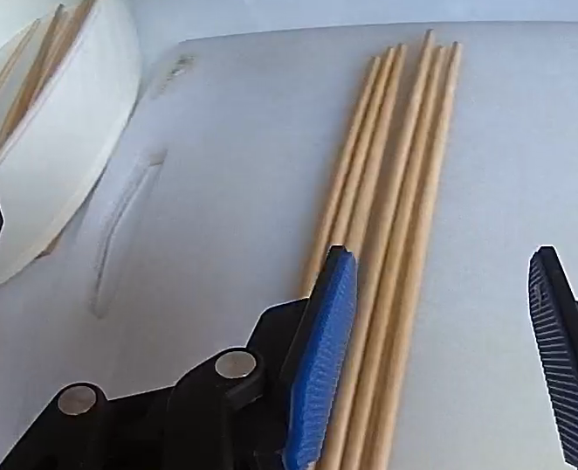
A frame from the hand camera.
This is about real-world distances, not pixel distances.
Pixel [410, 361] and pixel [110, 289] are 0.157 meters apart.
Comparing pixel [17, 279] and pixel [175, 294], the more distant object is pixel [17, 279].
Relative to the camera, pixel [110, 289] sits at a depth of 0.267 meters.
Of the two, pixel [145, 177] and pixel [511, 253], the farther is pixel [145, 177].
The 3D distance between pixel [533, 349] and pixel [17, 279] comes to 0.297 meters.
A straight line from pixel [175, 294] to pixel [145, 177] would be 0.078 meters long.
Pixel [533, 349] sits 0.173 meters from the camera.
